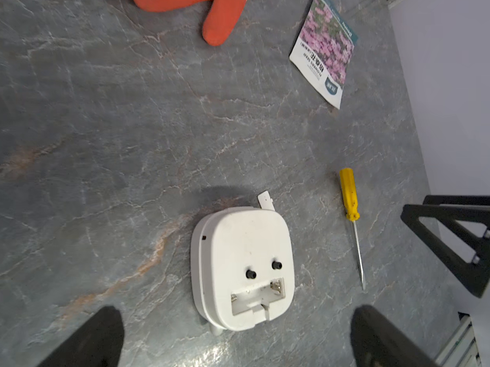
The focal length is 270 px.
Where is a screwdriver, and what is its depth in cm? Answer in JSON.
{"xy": [345, 174], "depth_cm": 36.6}
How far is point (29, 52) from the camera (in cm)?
19.2
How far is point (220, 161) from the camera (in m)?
0.271
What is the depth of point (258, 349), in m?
0.257
